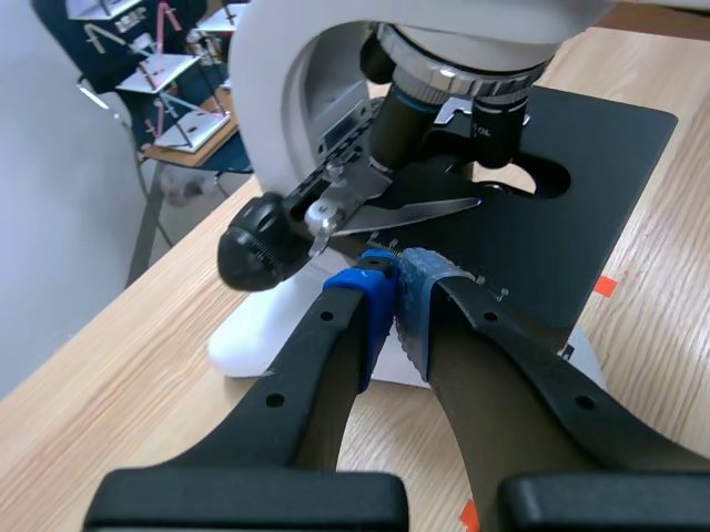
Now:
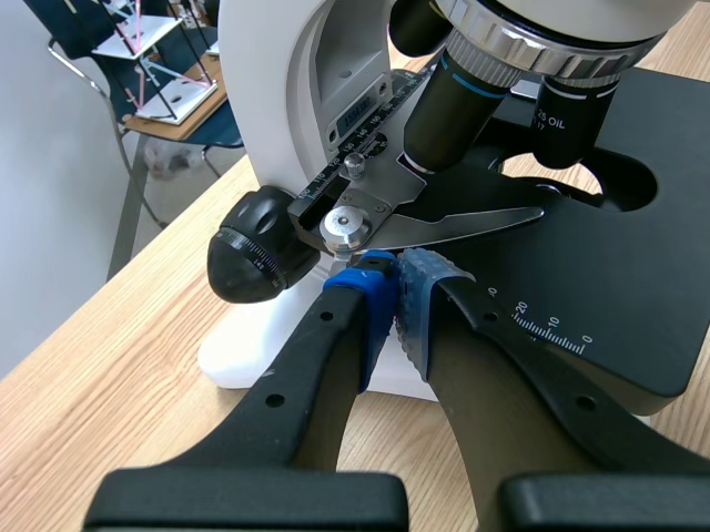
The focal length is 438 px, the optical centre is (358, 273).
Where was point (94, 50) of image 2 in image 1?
[118, 85]
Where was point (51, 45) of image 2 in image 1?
[80, 82]
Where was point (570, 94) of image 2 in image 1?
[490, 110]
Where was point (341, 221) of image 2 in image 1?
[321, 209]
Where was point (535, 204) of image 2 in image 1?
[475, 195]
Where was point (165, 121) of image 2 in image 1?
[182, 149]
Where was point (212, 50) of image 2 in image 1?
[225, 84]
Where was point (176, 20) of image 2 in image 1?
[194, 58]
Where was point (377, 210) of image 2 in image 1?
[351, 201]
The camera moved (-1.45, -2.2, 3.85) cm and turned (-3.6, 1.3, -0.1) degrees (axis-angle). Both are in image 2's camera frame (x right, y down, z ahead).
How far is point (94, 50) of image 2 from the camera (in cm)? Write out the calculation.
Same point in image 1: (118, 85)
Lens distortion: small
With the camera's turn undone = (118, 85) rotated by (3.6, -1.3, 0.1) degrees = (98, 48)
Shift in x = 98 − 94 = 4 px, too small to triangulate
Depth by eye ≈ 99.1 cm
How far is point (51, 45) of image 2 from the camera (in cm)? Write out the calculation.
Same point in image 1: (80, 82)
Lens distortion: small
With the camera's turn undone = (80, 82) rotated by (3.6, -1.3, 0.1) degrees = (57, 45)
Shift in x = 57 − 51 = 6 px, too small to triangulate
Depth by eye ≈ 108.1 cm
